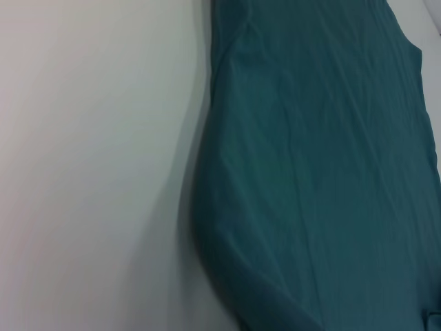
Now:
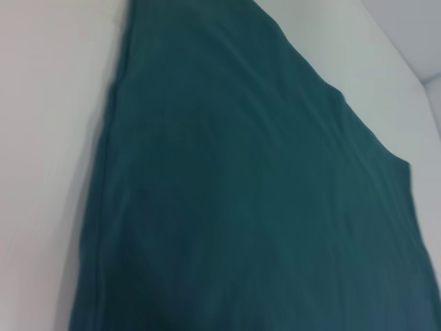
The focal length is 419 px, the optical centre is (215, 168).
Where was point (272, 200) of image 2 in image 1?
[337, 85]
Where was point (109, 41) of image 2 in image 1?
out of view
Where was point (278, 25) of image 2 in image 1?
out of view
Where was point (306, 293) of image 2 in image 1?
[362, 164]
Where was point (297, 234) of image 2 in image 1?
[354, 118]
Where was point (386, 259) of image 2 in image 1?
[415, 165]
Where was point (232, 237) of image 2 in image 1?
[313, 101]
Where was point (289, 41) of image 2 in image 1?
out of view
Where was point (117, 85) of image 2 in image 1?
out of view
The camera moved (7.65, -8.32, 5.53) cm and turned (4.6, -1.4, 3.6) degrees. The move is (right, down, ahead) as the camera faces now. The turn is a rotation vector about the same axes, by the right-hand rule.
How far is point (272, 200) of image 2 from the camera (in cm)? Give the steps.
Match in image 1: (337, 85)
Lens distortion: small
Without the rotation = (337, 85) rotated by (-4.6, 1.4, -3.6) degrees = (342, 111)
Disparity in y = 111 - 200 = -89 px
Pixels from centre = 111 - 168 = -57 px
Depth = (focal length · move down - pixels from centre · move ahead) / disparity = (419 · (-8.32) - (-57) · 5.53) / (-89) = (-3486.08 - (-315.21)) / (-89) = -3170.87 / (-89) = 35.6 cm
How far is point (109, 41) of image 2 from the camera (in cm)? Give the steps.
Match in image 1: out of view, so can't triangulate
Estimated depth ≈ 28.6 cm
